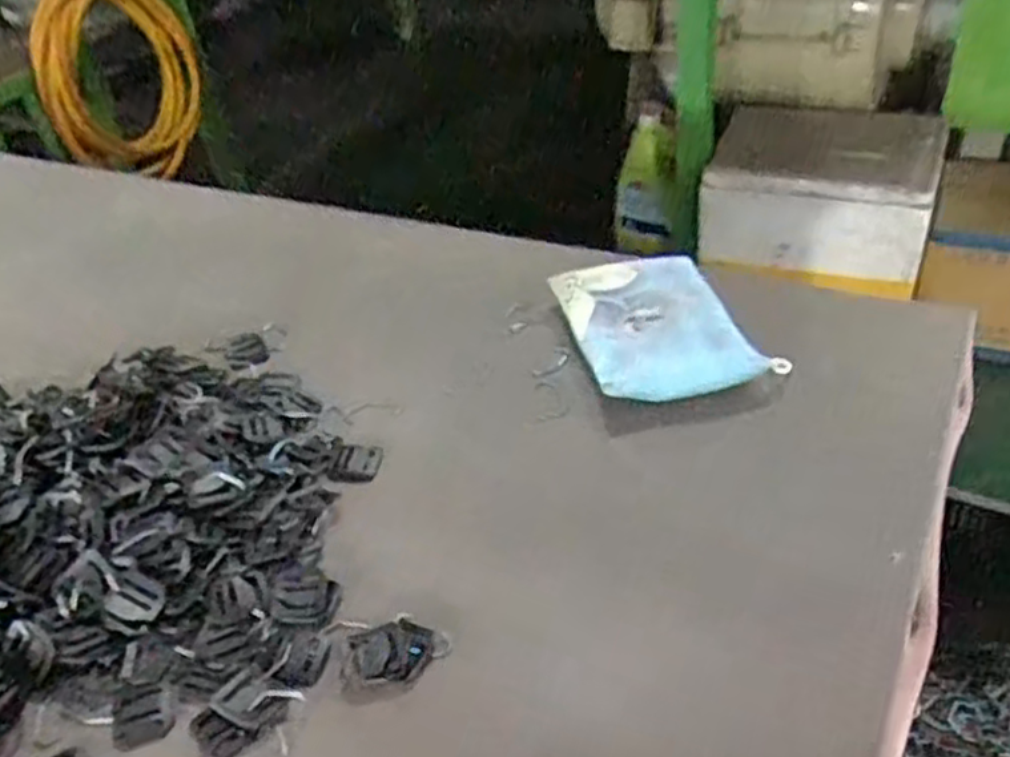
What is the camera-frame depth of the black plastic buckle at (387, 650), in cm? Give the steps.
Edge pixels: (347, 649), (437, 649)
Physical size across the line of sight ≈ 4.9 cm
Apparent size = 437 - 347 = 90 px
Focal length ≈ 920 px
Depth = focal length × physical size / apparent size = 920 × 4.9 / 90 = 50.1 cm
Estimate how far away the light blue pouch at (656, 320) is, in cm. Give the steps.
Edge pixels: (549, 279), (790, 371)
Physical size across the line of sight ≈ 19.0 cm
Apparent size = √((790 - 549)² + (371 - 279)²) = 258 px
Depth = focal length × physical size / apparent size = 920 × 19.0 / 258 = 67.8 cm
